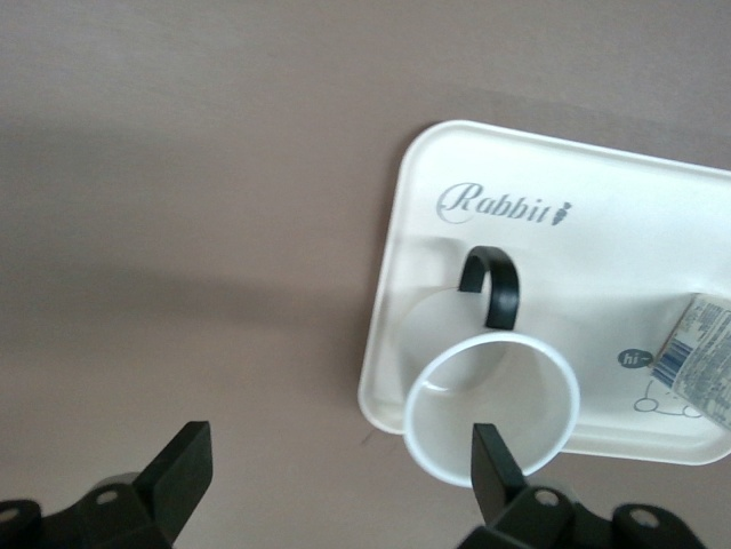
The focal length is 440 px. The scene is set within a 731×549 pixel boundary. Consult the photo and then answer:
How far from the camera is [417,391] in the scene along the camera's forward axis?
229mm

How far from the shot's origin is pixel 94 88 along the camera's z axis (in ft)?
0.835

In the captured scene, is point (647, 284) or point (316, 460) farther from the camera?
point (316, 460)

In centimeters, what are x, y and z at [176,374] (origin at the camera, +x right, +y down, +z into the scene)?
(-13.7, 6.8, 31.3)

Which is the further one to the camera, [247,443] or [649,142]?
[247,443]

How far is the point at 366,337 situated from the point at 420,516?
0.561 feet

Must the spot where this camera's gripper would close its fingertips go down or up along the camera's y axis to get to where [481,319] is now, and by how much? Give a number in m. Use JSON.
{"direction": "up", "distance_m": 0.040}

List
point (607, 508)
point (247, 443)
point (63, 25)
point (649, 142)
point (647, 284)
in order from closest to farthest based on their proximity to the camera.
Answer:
point (63, 25) → point (649, 142) → point (647, 284) → point (247, 443) → point (607, 508)

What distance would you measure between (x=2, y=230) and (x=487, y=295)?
1.011 feet

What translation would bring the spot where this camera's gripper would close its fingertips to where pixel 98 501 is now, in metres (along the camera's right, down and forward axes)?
(-0.054, -0.010, -0.060)

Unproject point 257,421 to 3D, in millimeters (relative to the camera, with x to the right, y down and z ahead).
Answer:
(-83, 106, 329)

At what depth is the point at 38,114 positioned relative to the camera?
257 millimetres

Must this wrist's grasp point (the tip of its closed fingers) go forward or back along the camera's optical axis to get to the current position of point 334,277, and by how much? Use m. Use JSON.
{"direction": "forward", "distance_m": 0.133}

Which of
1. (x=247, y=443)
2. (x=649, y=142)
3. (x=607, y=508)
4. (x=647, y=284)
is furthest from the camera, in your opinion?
(x=607, y=508)

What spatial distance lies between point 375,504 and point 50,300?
284 millimetres

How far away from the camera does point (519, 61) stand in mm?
262

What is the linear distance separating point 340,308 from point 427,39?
6.88 inches

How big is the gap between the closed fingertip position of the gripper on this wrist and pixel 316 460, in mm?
197

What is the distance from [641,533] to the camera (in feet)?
0.300

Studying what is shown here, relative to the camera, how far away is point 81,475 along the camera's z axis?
336 millimetres

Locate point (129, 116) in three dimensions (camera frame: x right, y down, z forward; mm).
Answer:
(-142, -97, 260)

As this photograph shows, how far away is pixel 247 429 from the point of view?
13.02 inches

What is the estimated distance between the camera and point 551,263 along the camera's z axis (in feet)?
0.981

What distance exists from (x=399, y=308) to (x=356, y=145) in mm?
109

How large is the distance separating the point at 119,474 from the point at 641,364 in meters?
0.406

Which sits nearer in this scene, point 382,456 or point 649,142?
point 649,142

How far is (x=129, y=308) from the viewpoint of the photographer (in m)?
0.296
